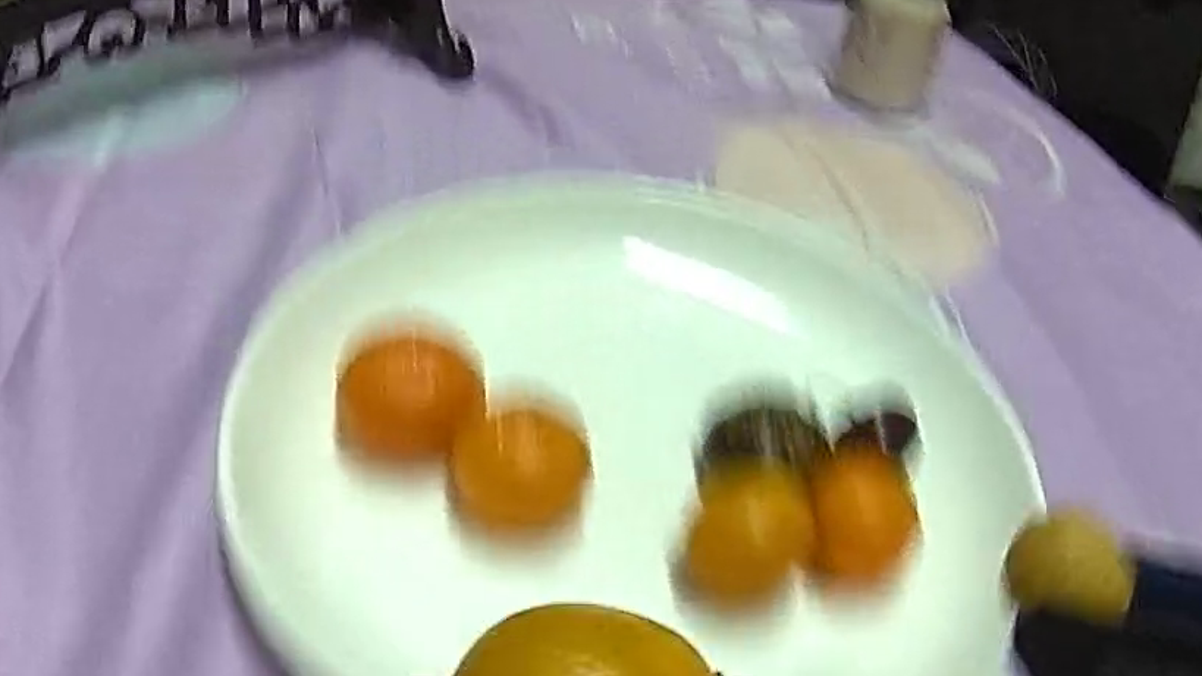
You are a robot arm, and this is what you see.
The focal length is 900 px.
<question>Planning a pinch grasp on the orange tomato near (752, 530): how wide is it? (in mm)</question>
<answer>35</answer>
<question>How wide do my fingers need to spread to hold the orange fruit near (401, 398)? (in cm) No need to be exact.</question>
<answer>4</answer>
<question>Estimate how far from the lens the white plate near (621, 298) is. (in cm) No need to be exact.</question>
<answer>34</answer>
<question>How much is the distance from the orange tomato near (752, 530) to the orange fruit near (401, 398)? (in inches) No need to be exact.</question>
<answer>4</answer>
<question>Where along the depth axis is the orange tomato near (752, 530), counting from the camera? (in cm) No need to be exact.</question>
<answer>24</answer>
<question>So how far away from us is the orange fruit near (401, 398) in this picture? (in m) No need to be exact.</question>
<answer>0.26</answer>
